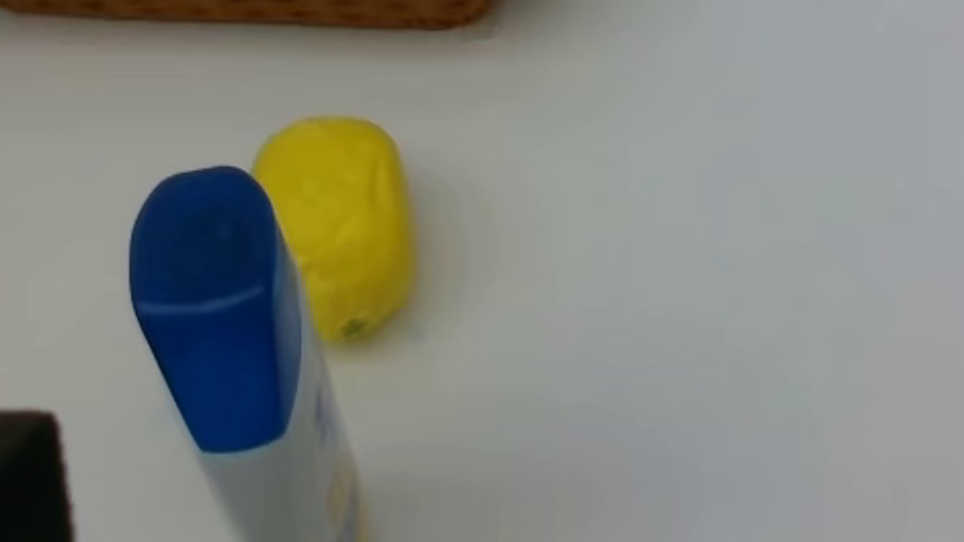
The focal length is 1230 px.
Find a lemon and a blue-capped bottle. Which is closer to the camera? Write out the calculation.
Lemon: at (331, 175), depth ≈ 42.5 cm
Blue-capped bottle: at (214, 278), depth ≈ 24.8 cm
Compare the depths: 24.8 < 42.5
Closer: blue-capped bottle
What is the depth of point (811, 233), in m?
0.468
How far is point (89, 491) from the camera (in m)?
0.411
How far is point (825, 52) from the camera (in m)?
0.534
